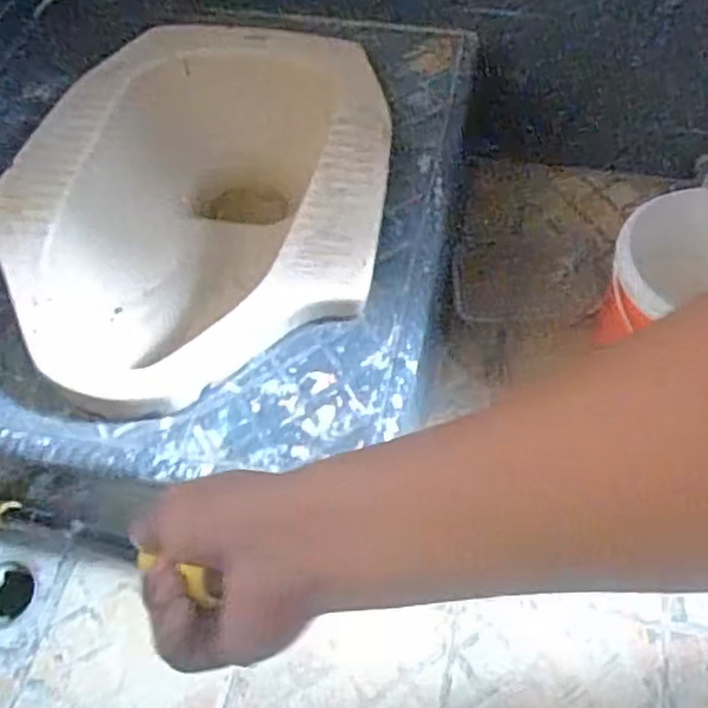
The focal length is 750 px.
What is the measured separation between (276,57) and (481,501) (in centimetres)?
77.0

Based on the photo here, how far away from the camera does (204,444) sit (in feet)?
2.16

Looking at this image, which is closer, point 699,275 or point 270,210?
point 699,275

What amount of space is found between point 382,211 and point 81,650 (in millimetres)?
527

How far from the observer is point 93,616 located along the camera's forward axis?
781 millimetres

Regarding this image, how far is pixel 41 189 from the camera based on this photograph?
781mm

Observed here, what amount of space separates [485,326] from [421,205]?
0.21 meters

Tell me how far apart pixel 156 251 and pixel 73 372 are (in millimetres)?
207

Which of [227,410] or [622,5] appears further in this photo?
[622,5]

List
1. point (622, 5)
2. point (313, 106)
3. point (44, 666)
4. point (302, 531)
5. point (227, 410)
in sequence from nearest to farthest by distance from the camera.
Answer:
point (302, 531) < point (227, 410) < point (44, 666) < point (622, 5) < point (313, 106)

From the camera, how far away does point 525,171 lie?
0.99 m

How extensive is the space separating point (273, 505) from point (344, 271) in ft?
1.27

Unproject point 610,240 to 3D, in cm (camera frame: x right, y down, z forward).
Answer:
(34.9, -15.4, 100.4)

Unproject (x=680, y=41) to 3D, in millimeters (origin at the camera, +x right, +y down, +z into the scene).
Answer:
(392, -375, 878)

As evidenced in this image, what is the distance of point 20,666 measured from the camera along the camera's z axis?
2.508 ft

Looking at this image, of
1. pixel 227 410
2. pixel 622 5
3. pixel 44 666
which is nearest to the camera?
pixel 227 410

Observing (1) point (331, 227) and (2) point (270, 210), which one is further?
(2) point (270, 210)

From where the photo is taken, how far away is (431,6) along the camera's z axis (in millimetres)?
914

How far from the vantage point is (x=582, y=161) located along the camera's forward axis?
1012mm

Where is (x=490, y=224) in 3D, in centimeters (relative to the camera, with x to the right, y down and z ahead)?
(17.6, -16.7, 95.5)

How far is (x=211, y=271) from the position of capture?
809mm

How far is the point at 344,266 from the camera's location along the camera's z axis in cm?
69.1

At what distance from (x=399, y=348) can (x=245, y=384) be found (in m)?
0.15
